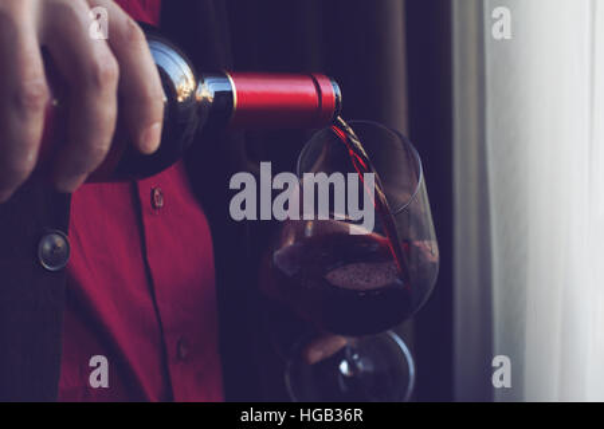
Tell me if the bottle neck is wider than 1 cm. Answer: yes
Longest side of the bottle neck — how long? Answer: 7.9 cm
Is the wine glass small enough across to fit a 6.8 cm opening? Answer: no
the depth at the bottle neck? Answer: 45.5 cm
